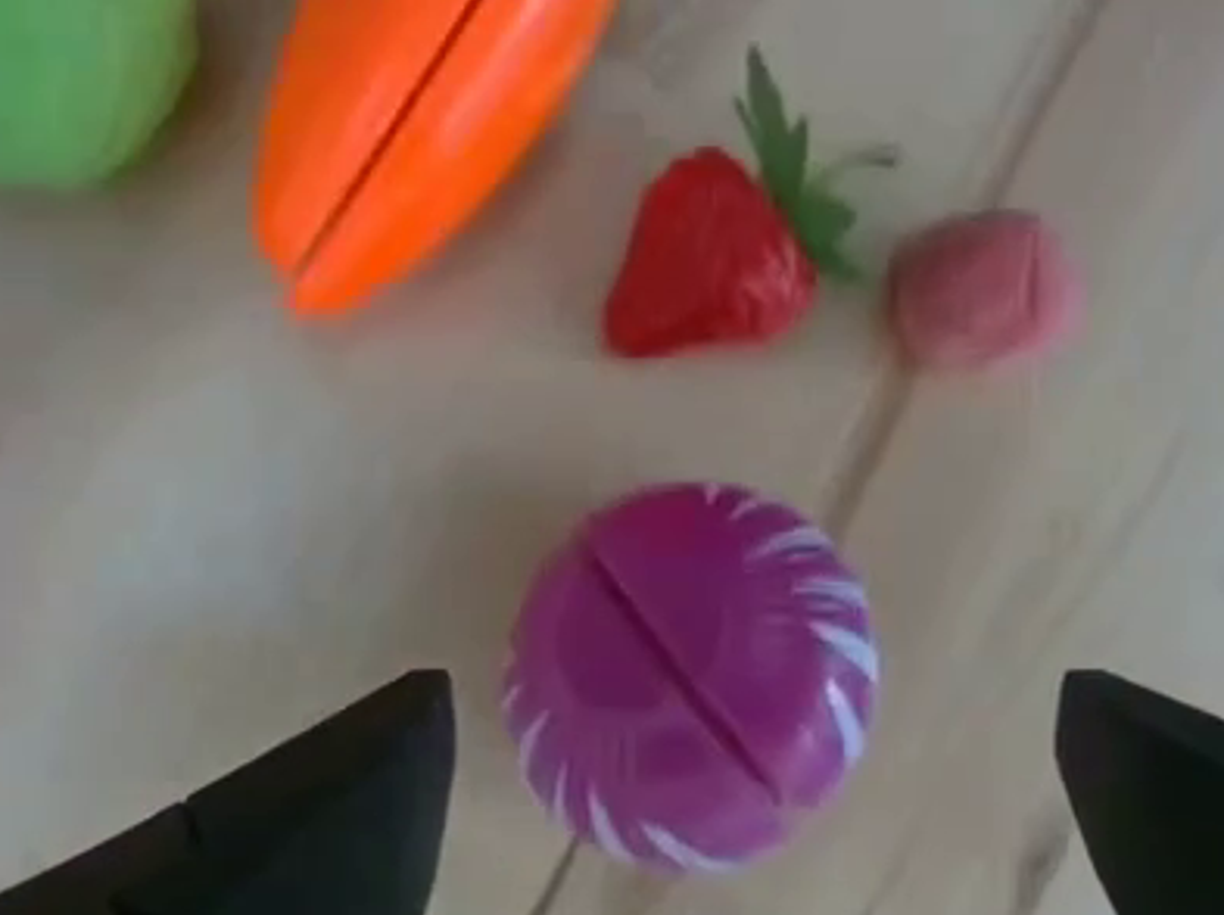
After rotating the image 360 degrees, does the magenta ball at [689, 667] appear to the left of the pink fruit at [982, 278]?
yes
If this photo were rotated a full 360 degrees, would the pink fruit at [982, 278] end up to the left or right of the magenta ball?
right
